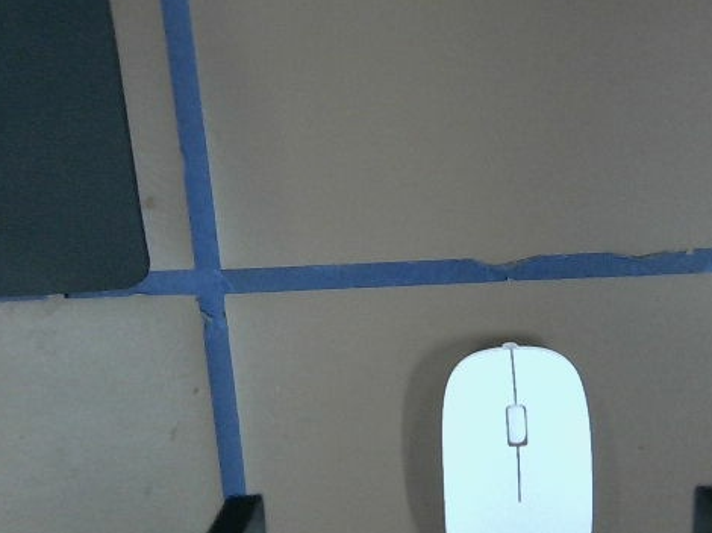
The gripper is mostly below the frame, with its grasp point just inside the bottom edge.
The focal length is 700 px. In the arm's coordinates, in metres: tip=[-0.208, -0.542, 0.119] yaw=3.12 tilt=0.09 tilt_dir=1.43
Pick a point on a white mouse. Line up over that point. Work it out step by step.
White mouse: pixel (515, 408)
Going straight down, the gripper lands at: (457, 341)
Offset right in the picture: about 0.021 m
Offset up in the picture: about -0.023 m
Picture right, in the arm's axes = (cos(yaw), sin(yaw)) = (cos(3.12), sin(3.12)) = (-1.000, 0.022)
Picture up, in the arm's axes = (-sin(yaw), cos(yaw)) = (-0.022, -1.000)
Move = offset right * picture right + offset up * picture up = 0.021 * (-1.000, 0.022) + (-0.023) * (-0.022, -1.000) = (-0.020, 0.023) m
Target = tip + move = (-0.208, -0.542) + (-0.020, 0.023) = (-0.228, -0.519) m
Distance to move = sqrt((-0.020)^2 + 0.023^2) = 0.030 m
Lined up already (within 0.02 m)? 0.030 >= 0.02, so no
